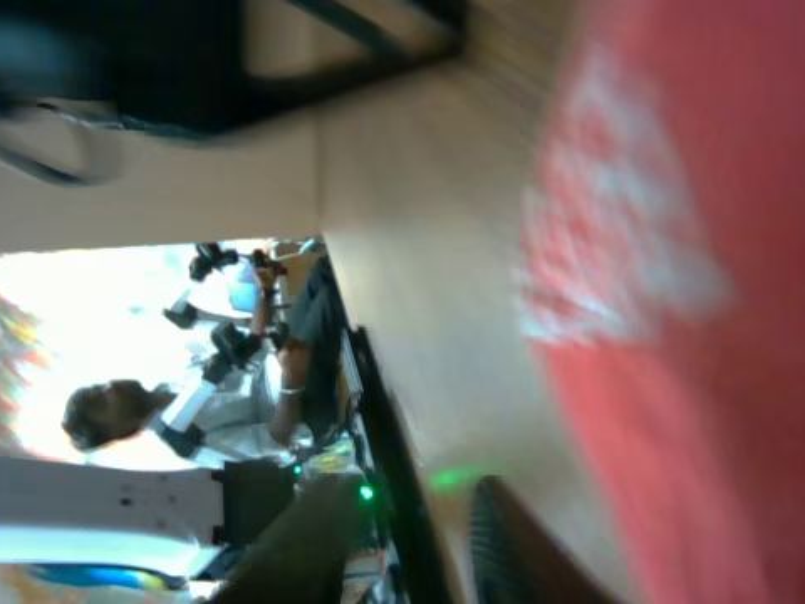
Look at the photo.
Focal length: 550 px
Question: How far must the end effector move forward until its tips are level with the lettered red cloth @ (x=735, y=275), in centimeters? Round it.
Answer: 4

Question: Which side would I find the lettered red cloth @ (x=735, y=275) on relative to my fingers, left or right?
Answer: right

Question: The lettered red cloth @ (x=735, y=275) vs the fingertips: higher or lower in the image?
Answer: higher

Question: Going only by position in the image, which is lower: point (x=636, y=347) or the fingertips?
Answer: the fingertips

